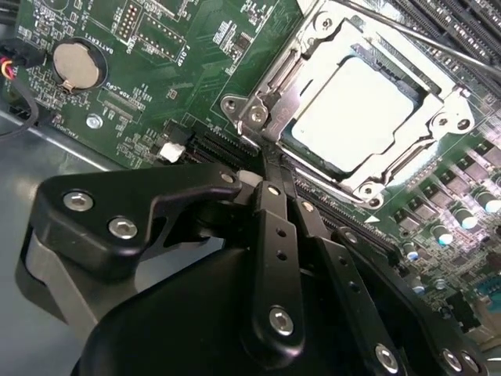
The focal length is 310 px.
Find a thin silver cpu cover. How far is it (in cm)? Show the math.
Location: (348, 124)
Edges: (320, 156), (388, 79)
Apparent span = sqrt((388 - 320)^2 + (156 - 79)^2) = 103 px
True span: about 4.3 cm
Depth = focal length * true span / apparent span = 310 * 4.3 / 103 = 12.9 cm
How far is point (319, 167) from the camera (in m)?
0.158
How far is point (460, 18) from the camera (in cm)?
11.9
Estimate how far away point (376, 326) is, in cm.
7.3
